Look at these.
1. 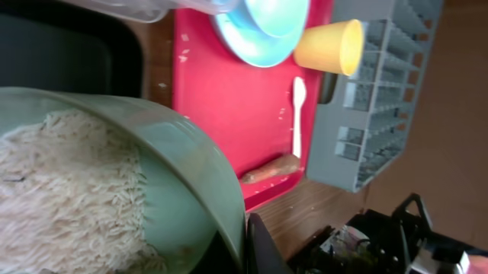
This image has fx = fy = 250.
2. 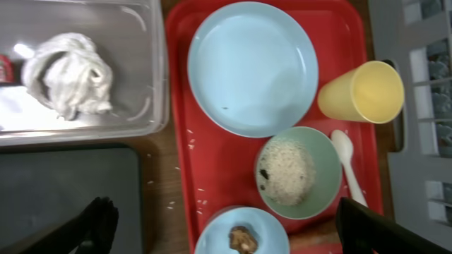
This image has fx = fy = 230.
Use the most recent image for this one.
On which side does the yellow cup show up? right
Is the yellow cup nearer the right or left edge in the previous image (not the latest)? right
